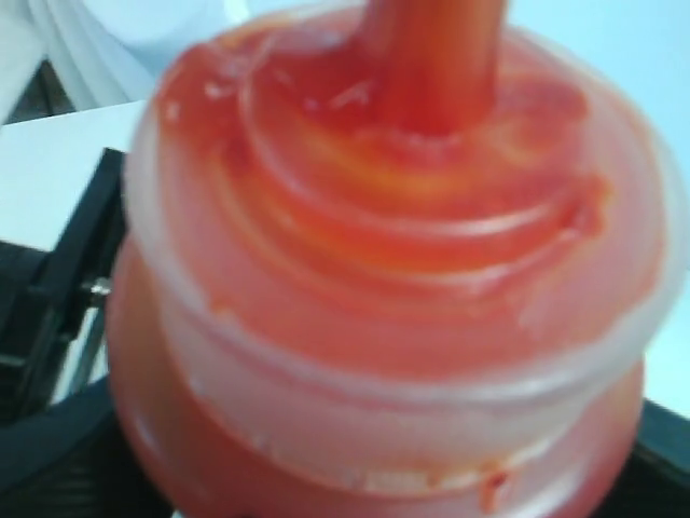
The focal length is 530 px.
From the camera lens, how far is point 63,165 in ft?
1.731

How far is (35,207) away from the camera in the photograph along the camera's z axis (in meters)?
0.449
